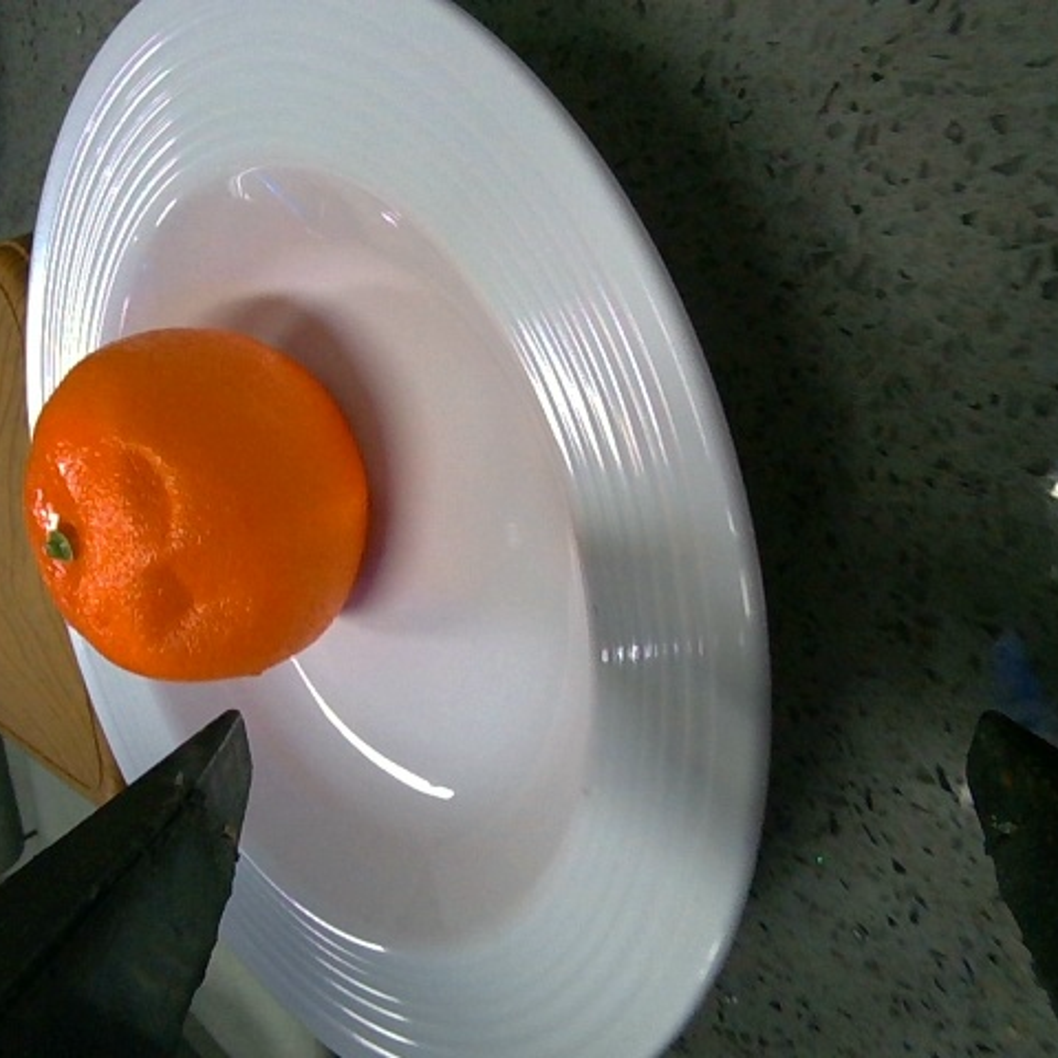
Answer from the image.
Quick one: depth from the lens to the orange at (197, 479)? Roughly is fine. About 0.15 metres.
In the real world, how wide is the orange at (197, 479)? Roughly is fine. About 0.07 metres.
